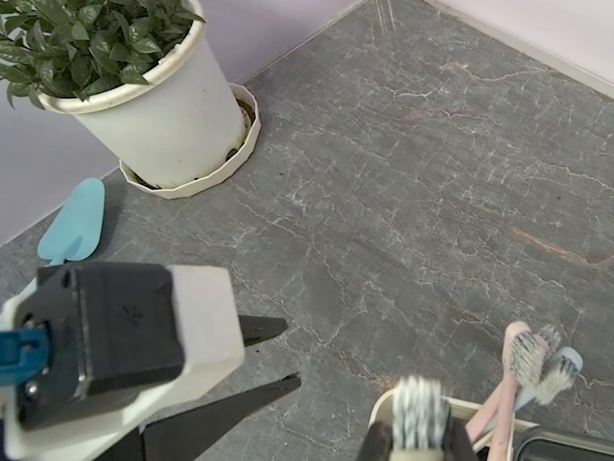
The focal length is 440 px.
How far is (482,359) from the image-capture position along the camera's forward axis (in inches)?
13.14

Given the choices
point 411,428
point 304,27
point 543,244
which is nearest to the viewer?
point 411,428

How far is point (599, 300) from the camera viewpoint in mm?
321

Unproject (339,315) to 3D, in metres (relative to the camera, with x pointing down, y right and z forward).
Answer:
(0.068, 0.032, 0.397)

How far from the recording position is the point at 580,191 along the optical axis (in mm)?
373

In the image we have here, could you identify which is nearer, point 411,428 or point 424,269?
point 411,428

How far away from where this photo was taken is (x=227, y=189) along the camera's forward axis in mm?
522

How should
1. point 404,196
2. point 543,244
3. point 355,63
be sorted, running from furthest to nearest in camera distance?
point 355,63 > point 404,196 > point 543,244

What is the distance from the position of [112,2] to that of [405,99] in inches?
11.73

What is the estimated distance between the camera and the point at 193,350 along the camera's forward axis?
5.05 inches

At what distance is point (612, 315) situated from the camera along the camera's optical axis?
31.2 centimetres

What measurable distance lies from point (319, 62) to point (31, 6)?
29.8 cm

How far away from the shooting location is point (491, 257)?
0.372 metres

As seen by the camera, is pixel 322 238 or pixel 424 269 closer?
pixel 424 269

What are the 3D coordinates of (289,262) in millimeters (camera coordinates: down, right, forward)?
(28, -12, 445)

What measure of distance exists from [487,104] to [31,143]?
525 millimetres

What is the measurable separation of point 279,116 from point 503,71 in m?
0.278

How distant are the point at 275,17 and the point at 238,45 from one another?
66 millimetres

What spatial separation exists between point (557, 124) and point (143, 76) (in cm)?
40.0

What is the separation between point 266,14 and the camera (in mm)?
640

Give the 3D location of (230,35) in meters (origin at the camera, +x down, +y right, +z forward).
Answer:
(-0.251, -0.098, 0.633)

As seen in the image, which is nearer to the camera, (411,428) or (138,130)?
(411,428)

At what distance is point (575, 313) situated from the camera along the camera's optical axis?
0.323 meters
